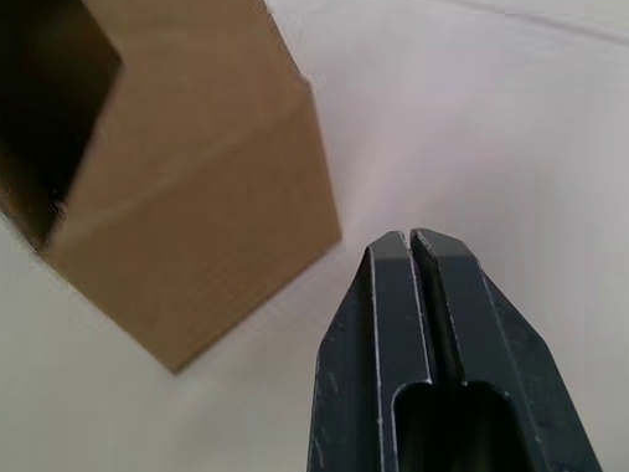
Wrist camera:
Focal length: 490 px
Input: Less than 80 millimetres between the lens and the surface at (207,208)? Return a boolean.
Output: False
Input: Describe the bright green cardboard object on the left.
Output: The cardboard object on the left is plain brown, not bright green.
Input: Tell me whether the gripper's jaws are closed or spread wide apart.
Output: The gripper's jaws are closed, with their tips together or nearly so.
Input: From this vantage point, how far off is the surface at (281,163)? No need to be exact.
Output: Estimated at 131 millimetres.
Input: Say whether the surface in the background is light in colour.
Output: Yes, the background surface is a pale, whitish colour.
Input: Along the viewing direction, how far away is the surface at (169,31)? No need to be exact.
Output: Estimated at 98 millimetres.
